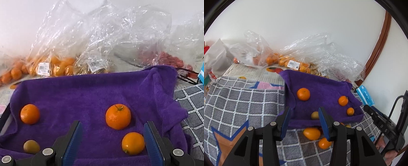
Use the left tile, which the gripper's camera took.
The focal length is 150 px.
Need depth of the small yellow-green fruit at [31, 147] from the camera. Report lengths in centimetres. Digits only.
19.4
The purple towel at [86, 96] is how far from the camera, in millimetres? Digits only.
316
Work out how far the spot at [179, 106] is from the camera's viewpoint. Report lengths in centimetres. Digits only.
20.6
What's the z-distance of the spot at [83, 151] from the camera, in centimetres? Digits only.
20.7
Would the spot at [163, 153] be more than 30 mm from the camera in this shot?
yep
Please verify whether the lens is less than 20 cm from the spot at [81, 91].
nope
